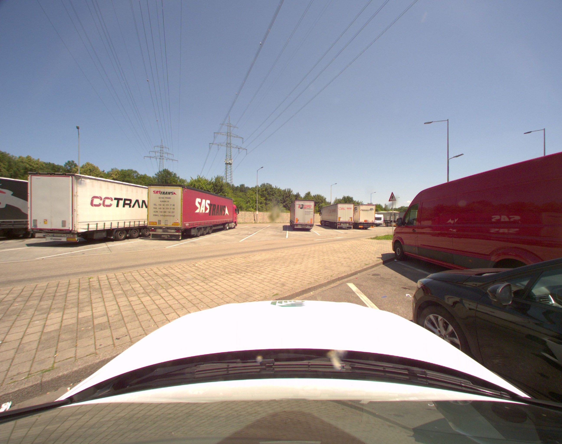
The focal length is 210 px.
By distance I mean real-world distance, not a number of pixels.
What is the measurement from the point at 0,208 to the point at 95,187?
257 inches

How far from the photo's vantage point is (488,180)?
4243mm

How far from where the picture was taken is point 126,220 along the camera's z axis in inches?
589

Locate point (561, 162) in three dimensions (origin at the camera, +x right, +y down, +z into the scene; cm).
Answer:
(406, -84, 309)

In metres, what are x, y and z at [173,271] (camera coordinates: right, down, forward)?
(-3.11, 1.38, 5.84)

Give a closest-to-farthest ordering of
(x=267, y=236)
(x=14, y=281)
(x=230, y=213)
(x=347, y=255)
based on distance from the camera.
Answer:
(x=14, y=281) → (x=347, y=255) → (x=267, y=236) → (x=230, y=213)

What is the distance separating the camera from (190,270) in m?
5.83

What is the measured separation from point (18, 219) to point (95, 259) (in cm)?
1148

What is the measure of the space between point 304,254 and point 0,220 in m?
19.0

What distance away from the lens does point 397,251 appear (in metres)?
8.22

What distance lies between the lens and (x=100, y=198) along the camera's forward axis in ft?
42.4

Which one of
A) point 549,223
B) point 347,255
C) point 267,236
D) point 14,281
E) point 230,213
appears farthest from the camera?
point 230,213

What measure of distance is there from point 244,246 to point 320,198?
61.0 metres

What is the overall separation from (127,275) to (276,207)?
51.4 meters

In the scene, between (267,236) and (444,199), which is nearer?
(444,199)

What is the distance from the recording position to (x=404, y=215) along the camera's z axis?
7705 mm

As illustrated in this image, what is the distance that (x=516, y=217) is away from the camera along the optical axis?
3.63 metres

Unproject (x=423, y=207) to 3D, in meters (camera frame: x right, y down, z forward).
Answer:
(4.28, -0.41, 6.49)

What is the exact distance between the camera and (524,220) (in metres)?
3.50

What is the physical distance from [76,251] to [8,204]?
8.29 metres

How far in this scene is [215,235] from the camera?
20.1 m

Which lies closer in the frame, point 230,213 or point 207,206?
point 207,206

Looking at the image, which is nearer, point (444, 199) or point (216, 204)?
point (444, 199)
